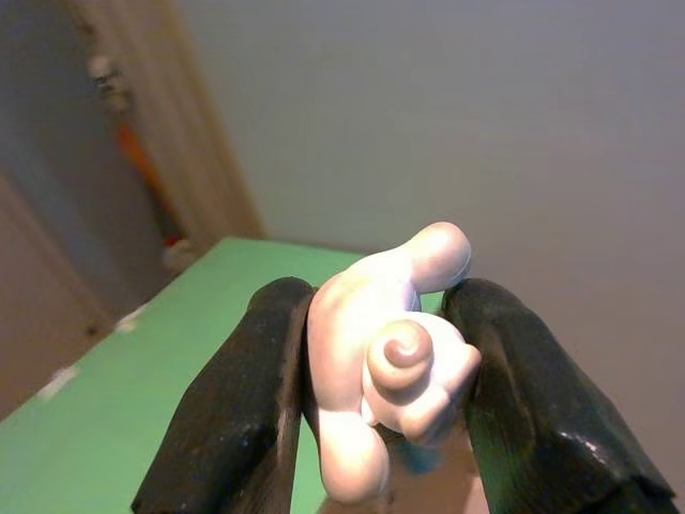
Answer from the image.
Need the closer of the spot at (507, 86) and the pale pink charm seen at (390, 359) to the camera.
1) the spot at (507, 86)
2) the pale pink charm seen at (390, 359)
2)
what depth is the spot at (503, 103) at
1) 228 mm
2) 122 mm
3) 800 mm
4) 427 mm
4)
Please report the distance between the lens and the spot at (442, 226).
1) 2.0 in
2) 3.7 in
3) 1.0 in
2)
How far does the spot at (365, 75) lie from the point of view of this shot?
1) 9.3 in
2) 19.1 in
2)
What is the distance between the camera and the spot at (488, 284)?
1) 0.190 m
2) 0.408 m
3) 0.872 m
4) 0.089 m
4)
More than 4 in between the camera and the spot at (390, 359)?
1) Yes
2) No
2)
